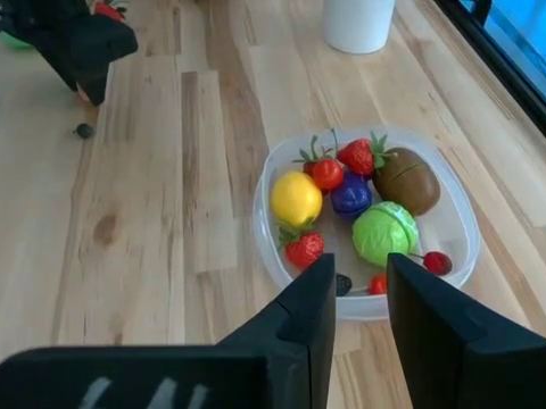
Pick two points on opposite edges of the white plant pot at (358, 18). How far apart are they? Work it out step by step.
True size ≈ 8.8 cm
Edges: (324, 26), (389, 26)
Size in pixels = 389 - 324 = 65 px
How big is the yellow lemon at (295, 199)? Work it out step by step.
True size ≈ 4.4 cm
Edges: (281, 177), (309, 220)
Size in pixels = sqrt((309 - 281)^2 + (220 - 177)^2) = 51 px
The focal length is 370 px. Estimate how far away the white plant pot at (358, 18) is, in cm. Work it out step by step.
Distance from the camera = focal length * true size / size in pixels = 370 * 8.8 / 65 = 50.1 cm
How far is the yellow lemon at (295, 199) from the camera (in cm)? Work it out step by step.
Distance from the camera = focal length * true size / size in pixels = 370 * 4.4 / 51 = 31.9 cm
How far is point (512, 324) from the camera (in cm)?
6.5
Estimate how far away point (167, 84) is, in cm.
44.1
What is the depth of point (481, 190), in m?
0.380
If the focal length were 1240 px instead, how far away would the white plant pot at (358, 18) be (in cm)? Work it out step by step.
Distance from the camera = focal length * true size / size in pixels = 1240 * 8.8 / 65 = 167.9 cm
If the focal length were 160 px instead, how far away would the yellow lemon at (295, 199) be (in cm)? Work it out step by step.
Distance from the camera = focal length * true size / size in pixels = 160 * 4.4 / 51 = 13.8 cm
